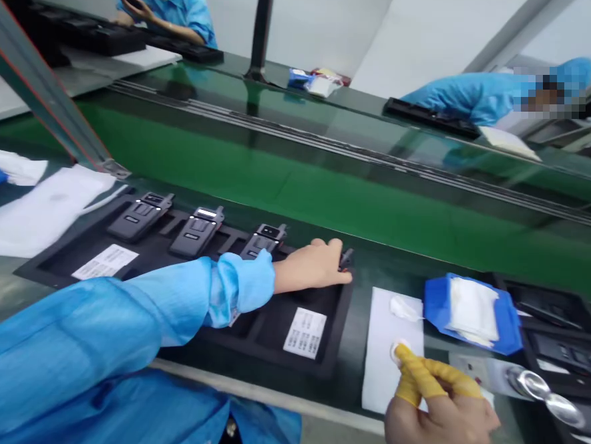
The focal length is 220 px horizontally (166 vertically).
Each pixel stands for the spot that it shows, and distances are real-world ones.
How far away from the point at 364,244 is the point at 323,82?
110.9cm

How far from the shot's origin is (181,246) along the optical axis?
14.11 inches

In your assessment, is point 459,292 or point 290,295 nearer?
point 290,295

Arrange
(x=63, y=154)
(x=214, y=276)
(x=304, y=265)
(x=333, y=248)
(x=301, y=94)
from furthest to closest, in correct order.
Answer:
(x=301, y=94) > (x=63, y=154) > (x=333, y=248) > (x=304, y=265) > (x=214, y=276)

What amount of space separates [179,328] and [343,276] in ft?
0.742

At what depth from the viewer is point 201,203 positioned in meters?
0.453

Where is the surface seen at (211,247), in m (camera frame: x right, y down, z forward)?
(-0.153, 0.062, 0.383)

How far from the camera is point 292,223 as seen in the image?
19.05 inches

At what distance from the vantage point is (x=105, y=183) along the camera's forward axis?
16.96 inches

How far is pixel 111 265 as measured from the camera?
33.9cm

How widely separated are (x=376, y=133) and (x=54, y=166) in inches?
79.40

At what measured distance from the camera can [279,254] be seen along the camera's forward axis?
38.7cm

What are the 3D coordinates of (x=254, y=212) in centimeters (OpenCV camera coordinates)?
(-9.4, -3.0, 48.6)

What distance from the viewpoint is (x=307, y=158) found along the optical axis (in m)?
2.039

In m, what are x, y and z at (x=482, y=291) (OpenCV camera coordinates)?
(0.349, 0.172, 0.421)

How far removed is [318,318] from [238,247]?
0.687 feet

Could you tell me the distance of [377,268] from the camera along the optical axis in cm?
46.8

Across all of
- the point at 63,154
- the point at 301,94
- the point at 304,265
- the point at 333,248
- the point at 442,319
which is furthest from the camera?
the point at 301,94

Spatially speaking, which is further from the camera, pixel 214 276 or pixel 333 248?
pixel 333 248

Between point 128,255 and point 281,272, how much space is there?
0.925 ft

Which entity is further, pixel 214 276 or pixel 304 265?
pixel 304 265

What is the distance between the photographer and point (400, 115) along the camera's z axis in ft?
3.710

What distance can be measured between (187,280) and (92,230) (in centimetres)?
26.7
